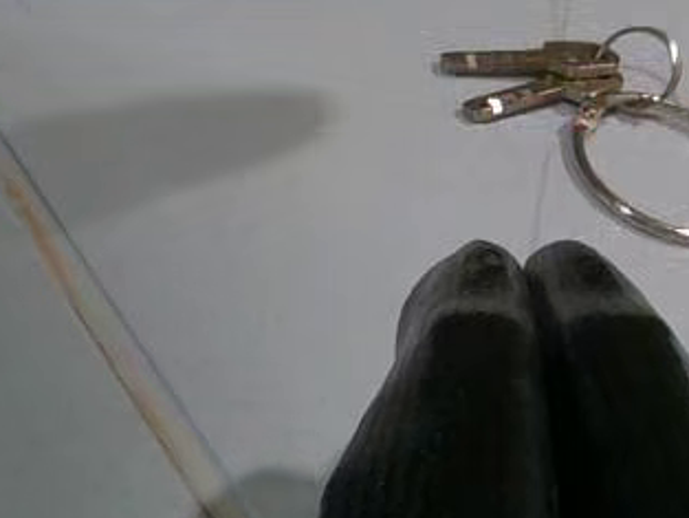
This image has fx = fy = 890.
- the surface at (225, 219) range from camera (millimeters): 158
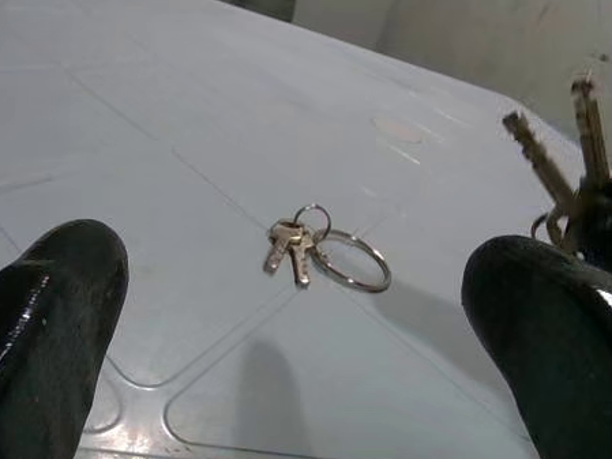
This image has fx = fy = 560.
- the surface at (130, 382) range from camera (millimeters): 162
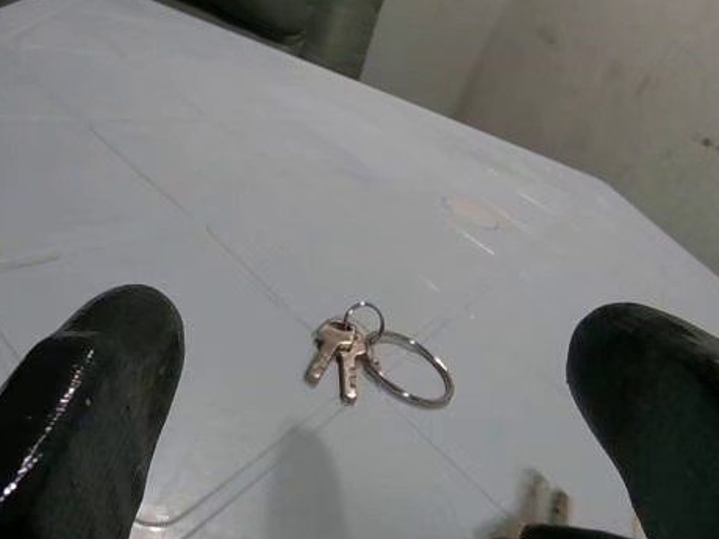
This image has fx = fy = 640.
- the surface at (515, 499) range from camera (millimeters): 220
